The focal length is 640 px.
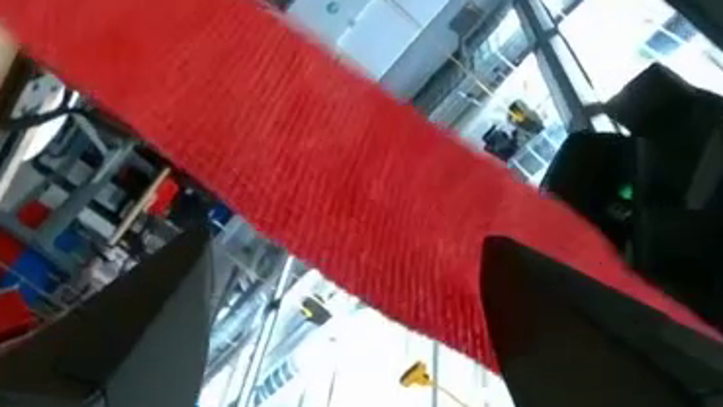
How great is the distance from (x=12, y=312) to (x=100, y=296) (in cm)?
340.4

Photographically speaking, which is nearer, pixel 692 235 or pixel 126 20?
pixel 126 20

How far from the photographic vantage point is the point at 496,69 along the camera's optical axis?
4995 millimetres

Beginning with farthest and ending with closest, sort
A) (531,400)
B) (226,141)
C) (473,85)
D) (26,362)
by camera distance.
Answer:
(473,85)
(226,141)
(531,400)
(26,362)

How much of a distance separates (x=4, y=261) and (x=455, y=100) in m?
3.513

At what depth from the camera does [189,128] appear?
127 millimetres

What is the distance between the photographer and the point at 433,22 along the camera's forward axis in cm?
489.6

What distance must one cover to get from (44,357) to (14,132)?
651 mm

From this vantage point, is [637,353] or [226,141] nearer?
[637,353]

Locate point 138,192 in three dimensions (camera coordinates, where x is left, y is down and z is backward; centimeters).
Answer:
(152.2, -7.3, -416.7)

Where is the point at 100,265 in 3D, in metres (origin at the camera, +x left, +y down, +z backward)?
(1.445, 0.341, -3.399)

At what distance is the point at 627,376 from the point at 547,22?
464.6 centimetres

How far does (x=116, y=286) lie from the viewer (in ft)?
0.254

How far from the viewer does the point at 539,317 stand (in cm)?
8.9

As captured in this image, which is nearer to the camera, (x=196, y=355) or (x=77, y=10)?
(x=196, y=355)

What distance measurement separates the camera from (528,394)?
3.70 inches

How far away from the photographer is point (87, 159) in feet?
12.041

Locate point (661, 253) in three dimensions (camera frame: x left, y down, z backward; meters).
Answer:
(-0.107, 0.017, -0.244)

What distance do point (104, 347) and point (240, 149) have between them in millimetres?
69

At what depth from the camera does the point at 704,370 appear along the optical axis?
0.069 m

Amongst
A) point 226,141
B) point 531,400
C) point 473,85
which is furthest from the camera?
point 473,85

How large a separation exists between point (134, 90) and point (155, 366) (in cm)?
7.3

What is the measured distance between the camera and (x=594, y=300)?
0.277 feet
